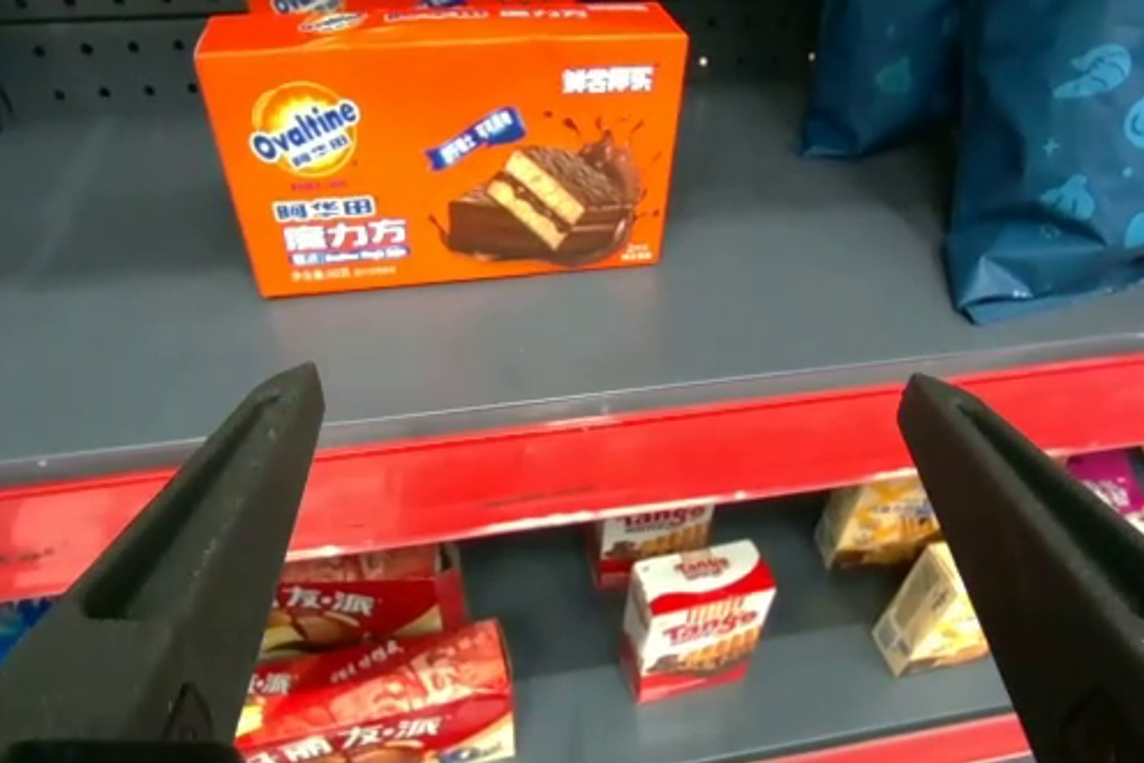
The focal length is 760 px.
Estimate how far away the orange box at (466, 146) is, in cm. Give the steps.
Actual size: about 18.0 cm
Opposite edges: (222, 157), (676, 138)
Apparent size = sqrt((676 - 222)^2 + (157 - 138)^2) = 454 px
Depth = focal length * actual size / apparent size = 760 * 18.0 / 454 = 30.1 cm
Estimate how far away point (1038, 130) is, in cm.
30.9
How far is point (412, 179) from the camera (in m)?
0.307
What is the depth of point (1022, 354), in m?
0.314
